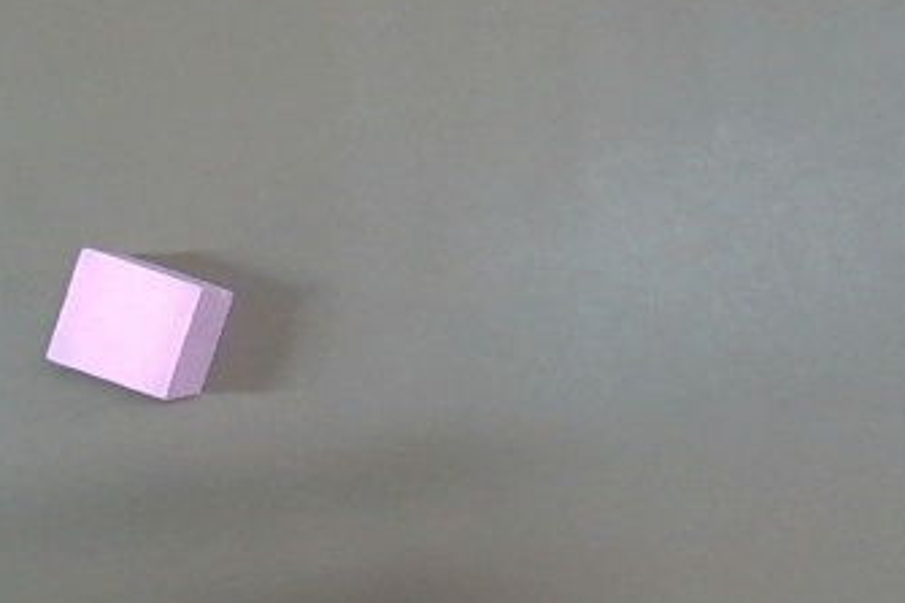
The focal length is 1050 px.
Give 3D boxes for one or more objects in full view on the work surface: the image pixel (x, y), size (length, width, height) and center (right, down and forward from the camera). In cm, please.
pink cube: [139, 325], [7.0, 6.2, 6.1], [-15.4, 1.3, 56.0] cm

